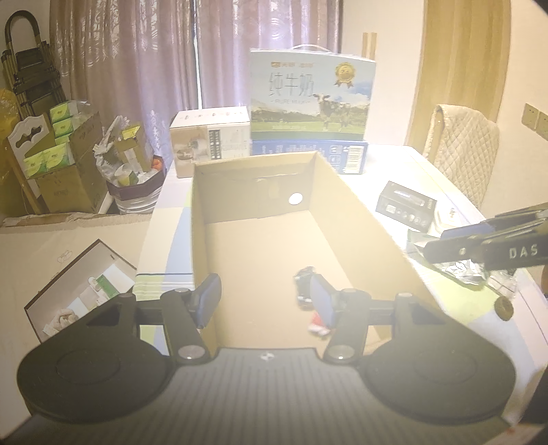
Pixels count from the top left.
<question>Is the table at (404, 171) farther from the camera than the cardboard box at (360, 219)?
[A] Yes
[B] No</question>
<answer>A</answer>
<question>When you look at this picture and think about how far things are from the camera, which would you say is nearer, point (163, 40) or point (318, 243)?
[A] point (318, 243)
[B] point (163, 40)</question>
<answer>A</answer>
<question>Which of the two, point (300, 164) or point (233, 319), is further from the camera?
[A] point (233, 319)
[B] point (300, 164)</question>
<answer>B</answer>
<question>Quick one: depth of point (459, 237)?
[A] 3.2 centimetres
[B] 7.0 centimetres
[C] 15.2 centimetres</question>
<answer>C</answer>
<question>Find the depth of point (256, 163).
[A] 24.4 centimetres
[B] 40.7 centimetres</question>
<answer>B</answer>
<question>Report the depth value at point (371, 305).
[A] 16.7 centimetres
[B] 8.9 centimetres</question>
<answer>B</answer>
